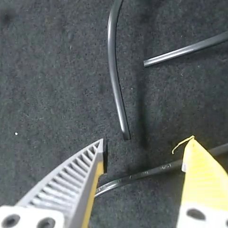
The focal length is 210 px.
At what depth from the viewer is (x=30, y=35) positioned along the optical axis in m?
0.189

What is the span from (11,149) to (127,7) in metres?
0.146

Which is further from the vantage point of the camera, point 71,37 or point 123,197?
point 71,37

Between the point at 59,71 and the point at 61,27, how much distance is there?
0.121ft

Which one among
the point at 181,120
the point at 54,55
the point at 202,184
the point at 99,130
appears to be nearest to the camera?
the point at 202,184

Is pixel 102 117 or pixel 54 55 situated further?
pixel 54 55

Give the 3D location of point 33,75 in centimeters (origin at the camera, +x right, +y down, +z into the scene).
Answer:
(-6.7, -3.2, 18.3)

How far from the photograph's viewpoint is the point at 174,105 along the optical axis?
5.42 inches

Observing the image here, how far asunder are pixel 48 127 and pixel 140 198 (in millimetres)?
88

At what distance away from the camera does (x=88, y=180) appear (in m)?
0.097

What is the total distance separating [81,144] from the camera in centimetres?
15.9

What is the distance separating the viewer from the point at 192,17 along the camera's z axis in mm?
140

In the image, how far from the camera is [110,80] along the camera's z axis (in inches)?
6.16

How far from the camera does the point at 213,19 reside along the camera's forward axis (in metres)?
0.135

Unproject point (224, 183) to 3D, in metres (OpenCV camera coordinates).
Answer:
(0.043, 0.027, 0.082)

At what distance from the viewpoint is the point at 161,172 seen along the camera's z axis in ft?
0.445

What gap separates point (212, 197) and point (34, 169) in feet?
0.453

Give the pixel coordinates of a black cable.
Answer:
(159, 167)
